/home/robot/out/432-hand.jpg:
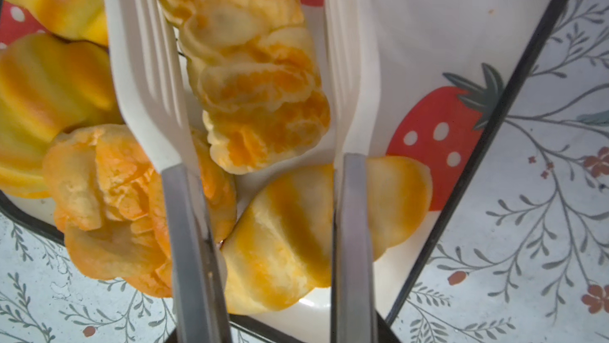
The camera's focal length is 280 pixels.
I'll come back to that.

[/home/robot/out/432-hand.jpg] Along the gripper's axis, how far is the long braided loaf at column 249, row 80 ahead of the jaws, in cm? 5.2 cm ahead.
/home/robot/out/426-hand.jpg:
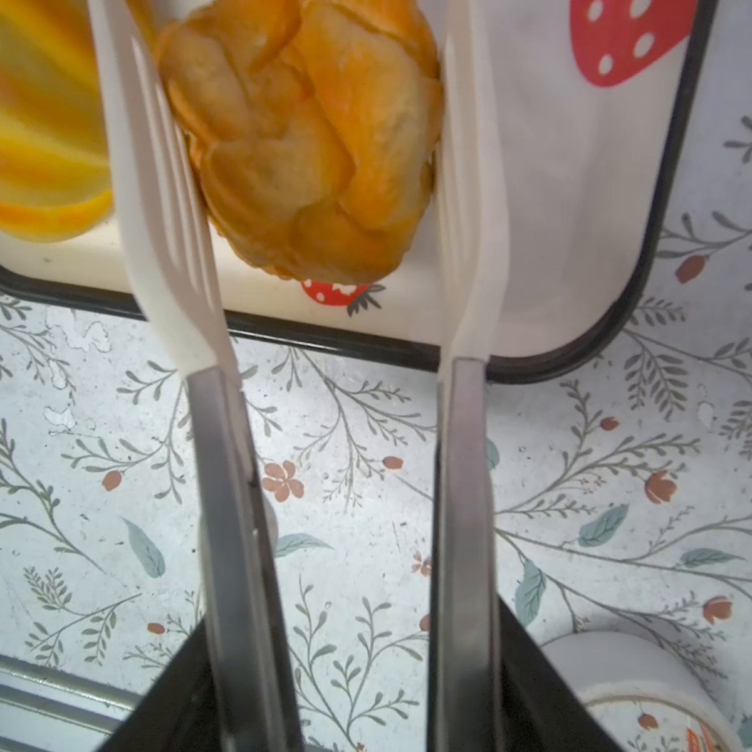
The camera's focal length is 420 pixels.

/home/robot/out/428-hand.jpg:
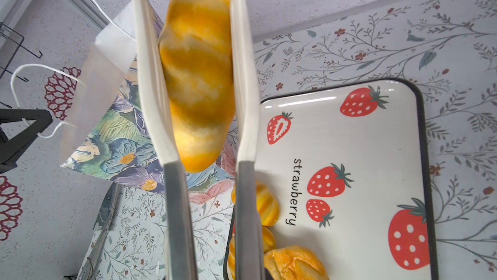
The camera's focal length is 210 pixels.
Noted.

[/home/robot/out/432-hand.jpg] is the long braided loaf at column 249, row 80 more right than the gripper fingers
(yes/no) No
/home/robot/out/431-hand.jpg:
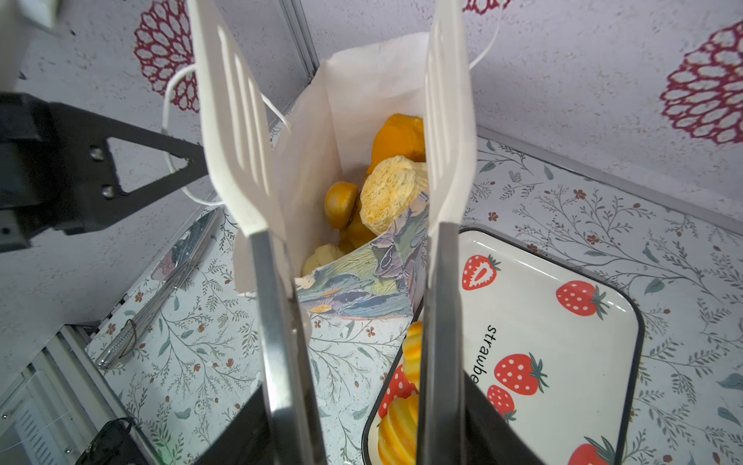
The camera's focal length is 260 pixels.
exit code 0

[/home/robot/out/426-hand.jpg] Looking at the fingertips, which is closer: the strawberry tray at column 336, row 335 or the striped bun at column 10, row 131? It would be the strawberry tray.
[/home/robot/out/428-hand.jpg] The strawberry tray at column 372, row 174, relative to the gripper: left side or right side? My answer: right.
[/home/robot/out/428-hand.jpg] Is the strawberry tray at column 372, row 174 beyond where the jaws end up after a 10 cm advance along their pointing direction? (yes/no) Yes
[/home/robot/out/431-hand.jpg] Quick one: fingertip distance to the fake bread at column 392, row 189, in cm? Estimated at 18.5 cm.
